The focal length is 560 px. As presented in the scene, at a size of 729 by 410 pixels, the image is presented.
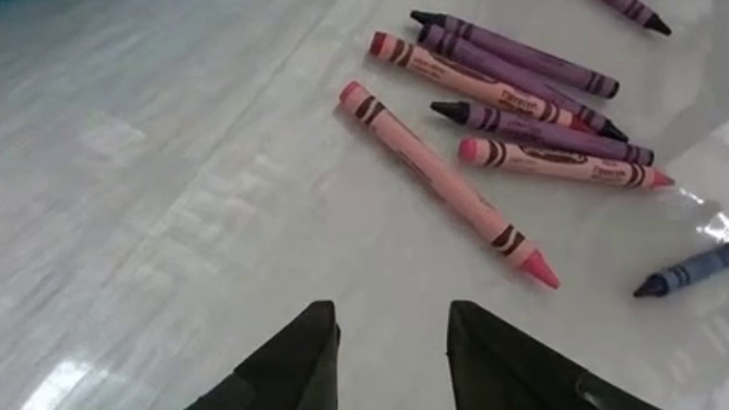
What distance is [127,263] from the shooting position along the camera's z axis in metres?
0.136

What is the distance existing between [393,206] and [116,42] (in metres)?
0.099

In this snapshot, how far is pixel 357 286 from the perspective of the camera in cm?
15.7

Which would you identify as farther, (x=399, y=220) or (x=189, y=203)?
(x=399, y=220)

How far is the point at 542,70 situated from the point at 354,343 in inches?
5.69

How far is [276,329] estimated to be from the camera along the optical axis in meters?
0.142

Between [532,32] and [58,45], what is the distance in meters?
0.191

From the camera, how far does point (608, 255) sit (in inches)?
7.86

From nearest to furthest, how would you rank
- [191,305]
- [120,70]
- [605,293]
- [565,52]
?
[191,305], [120,70], [605,293], [565,52]

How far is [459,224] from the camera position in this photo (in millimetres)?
182

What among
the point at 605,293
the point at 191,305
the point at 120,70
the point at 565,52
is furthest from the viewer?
the point at 565,52

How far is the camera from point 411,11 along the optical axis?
23.2 cm

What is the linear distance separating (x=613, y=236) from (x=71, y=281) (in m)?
0.177

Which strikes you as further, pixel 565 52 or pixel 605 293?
pixel 565 52

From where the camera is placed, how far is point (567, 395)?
6.8cm

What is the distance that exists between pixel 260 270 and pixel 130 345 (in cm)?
3.8

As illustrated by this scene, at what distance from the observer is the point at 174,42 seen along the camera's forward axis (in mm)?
178

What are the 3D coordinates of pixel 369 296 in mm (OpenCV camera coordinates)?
(1, 26, 157)

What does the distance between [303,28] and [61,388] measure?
142 millimetres

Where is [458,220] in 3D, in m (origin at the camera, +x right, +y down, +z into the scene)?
(0.030, 0.005, 0.182)

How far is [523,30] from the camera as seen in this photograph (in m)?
0.252

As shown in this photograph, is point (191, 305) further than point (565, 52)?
No

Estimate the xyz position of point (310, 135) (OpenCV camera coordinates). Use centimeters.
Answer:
(-1.7, -2.2, 17.9)
